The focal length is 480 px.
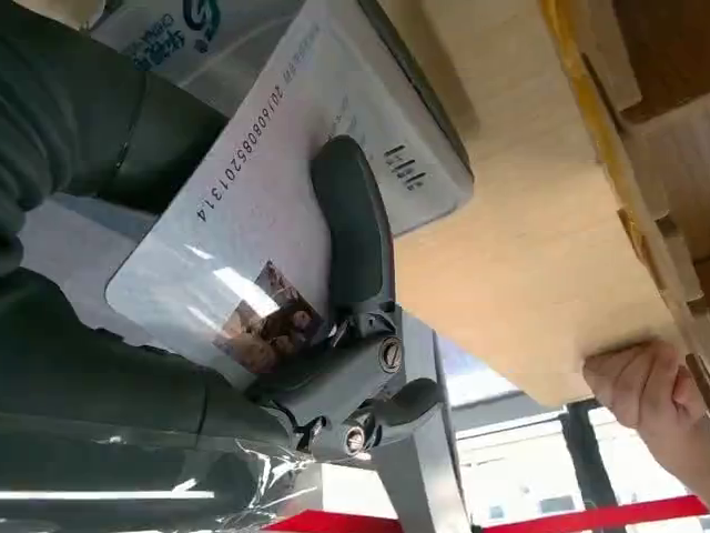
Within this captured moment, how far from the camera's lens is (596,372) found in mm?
427

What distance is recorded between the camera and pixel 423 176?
0.171 m

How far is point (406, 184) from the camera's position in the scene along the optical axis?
0.174 m

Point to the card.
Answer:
[242, 250]

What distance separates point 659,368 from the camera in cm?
38.5

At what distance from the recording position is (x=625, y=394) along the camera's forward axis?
0.398 m

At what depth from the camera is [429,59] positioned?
0.165m

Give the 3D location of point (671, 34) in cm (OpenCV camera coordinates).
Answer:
(5.6, -4.1, 8.4)

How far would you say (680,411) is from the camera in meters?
0.392

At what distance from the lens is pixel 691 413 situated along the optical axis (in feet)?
1.290

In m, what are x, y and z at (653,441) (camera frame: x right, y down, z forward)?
(0.276, 0.161, 0.436)
